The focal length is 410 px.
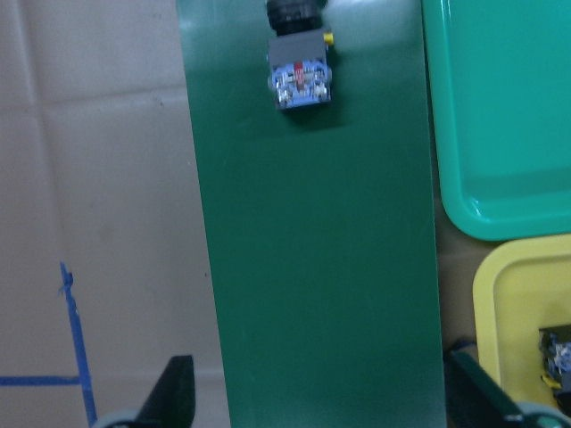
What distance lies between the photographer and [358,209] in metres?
0.263

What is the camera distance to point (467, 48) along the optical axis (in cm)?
30.6

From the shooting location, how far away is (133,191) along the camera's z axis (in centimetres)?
35.5

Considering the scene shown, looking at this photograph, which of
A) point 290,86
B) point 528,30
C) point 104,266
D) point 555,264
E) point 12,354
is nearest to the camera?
point 290,86

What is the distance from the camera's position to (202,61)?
25.9 centimetres

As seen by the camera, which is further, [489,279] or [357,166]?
[489,279]

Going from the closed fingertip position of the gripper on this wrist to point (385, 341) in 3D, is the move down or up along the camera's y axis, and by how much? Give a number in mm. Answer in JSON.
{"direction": "down", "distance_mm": 26}

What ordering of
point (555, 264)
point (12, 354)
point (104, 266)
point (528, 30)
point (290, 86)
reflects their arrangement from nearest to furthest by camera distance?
point (290, 86), point (528, 30), point (555, 264), point (104, 266), point (12, 354)

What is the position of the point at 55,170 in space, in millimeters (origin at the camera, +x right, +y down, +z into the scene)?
(-206, -36, 361)

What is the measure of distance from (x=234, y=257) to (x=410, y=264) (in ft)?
0.379

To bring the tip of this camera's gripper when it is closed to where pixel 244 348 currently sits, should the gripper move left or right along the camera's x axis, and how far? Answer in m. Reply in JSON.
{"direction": "left", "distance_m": 0.042}

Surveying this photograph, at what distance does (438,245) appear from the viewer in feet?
1.083

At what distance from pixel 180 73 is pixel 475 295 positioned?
288 millimetres

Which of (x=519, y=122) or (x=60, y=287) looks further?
(x=60, y=287)

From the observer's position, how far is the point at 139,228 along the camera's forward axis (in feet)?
1.178

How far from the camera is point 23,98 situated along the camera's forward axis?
355 millimetres

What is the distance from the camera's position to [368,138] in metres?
0.256

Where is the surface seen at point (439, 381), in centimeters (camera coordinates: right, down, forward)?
(9.9, 11.3, 27.3)

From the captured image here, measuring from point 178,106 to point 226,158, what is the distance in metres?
0.103

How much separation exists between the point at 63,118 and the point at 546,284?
16.55 inches

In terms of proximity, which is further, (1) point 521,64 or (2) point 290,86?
(1) point 521,64

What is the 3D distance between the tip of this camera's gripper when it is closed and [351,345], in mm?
124

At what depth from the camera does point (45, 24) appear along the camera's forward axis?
0.343 meters

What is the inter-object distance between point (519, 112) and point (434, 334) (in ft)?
0.581

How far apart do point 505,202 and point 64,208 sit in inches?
14.50

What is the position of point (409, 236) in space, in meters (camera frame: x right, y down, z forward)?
(0.076, 0.016, 0.262)

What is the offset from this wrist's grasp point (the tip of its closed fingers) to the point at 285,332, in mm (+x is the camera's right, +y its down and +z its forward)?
(-15, 22, 121)
